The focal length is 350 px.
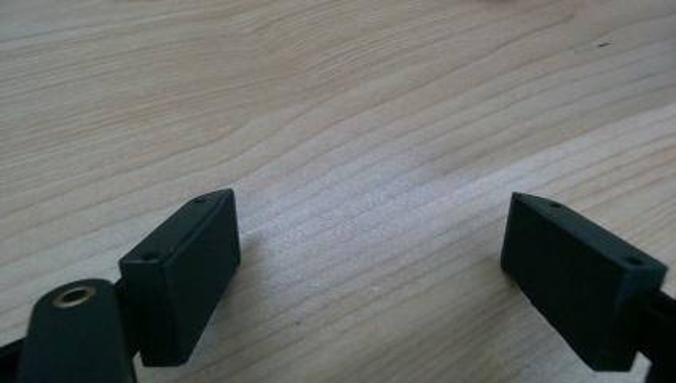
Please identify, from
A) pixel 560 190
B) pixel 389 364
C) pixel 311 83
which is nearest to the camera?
pixel 389 364

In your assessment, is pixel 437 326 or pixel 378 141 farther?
pixel 378 141

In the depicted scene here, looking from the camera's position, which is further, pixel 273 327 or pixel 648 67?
pixel 648 67

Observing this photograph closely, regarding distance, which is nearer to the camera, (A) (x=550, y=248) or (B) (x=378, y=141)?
(A) (x=550, y=248)

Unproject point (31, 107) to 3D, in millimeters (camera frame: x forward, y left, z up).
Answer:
(131, 117, 32)

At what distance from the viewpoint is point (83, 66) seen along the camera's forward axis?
141 mm

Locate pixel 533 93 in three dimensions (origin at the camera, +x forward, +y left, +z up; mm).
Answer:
(137, -78, 39)

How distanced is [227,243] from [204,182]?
0.041 meters

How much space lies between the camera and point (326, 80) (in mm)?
139

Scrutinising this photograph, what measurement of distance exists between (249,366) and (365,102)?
9.7cm

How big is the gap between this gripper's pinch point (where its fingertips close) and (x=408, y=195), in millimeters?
16

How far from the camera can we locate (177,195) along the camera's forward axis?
0.115 meters

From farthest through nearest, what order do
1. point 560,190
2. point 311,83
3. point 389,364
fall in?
point 311,83, point 560,190, point 389,364

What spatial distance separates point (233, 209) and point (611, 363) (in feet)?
0.281

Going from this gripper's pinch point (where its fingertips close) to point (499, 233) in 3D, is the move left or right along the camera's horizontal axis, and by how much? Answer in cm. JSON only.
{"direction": "right", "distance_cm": 4.2}

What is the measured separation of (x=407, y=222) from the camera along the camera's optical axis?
0.111 metres

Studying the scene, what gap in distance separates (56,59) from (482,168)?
0.575 ft

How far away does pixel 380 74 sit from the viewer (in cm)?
14.1

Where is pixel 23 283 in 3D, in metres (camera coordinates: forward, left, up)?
(0.100, 0.092, -0.027)

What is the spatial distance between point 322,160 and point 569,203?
0.084 meters

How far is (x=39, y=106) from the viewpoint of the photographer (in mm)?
132

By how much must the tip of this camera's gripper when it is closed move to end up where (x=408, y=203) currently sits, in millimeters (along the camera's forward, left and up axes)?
(1, -14, 4)

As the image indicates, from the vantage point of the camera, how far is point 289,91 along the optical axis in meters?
0.136

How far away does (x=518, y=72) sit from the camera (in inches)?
5.59

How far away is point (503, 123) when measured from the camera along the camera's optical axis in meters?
0.130

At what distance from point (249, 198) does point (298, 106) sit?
1.66 inches

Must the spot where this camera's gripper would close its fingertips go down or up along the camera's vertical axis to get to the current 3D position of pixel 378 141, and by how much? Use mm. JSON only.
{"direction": "up", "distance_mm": 26}
